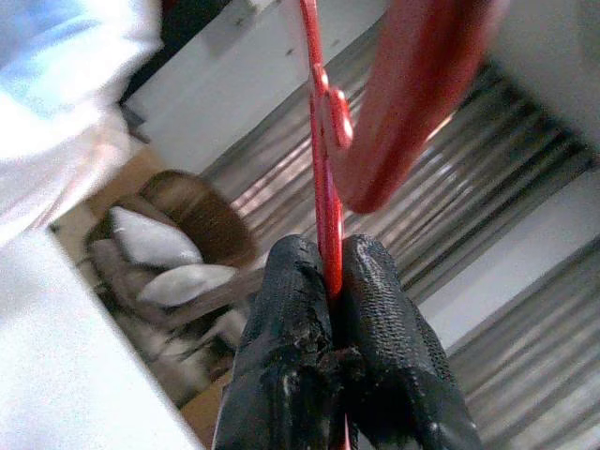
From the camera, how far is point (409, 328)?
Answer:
6.2 cm
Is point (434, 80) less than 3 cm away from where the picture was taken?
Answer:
nope
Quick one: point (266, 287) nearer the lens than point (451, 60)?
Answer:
nope
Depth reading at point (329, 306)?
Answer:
7.1 cm
